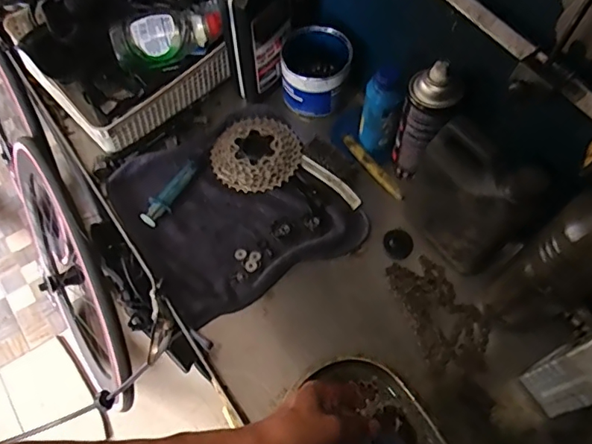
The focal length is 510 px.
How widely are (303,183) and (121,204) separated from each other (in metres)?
0.252

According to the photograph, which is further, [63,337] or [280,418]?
[63,337]

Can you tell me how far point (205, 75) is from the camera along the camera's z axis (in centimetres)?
74.9

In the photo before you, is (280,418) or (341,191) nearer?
(280,418)

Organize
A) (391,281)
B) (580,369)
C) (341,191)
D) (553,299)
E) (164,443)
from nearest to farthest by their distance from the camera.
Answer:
1. (164,443)
2. (580,369)
3. (553,299)
4. (391,281)
5. (341,191)

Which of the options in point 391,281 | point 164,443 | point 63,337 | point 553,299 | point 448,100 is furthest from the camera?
point 63,337

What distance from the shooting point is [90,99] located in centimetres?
73.8

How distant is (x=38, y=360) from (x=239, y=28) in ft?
3.973

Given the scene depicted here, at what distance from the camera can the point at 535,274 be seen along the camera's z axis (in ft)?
1.672

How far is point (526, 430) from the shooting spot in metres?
0.566

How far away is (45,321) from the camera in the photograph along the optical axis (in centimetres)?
144.6

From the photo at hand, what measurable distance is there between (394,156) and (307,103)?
0.154 meters

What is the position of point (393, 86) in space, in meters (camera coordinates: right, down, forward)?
(0.119, -0.167, 0.620)

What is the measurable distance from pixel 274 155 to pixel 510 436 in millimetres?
457

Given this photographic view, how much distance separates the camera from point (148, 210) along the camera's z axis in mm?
668

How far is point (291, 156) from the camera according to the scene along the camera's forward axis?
28.56 inches

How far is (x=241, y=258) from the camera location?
0.652 meters

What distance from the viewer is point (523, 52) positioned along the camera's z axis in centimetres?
49.3

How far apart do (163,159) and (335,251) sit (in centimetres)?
27.8

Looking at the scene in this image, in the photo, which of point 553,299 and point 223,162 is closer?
point 553,299

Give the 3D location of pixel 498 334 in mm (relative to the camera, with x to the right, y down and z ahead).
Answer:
(245, 137, 614)

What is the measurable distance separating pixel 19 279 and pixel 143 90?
1.104 meters

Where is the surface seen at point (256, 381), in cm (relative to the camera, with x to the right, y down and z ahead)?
(-4.5, 18.4, 58.6)
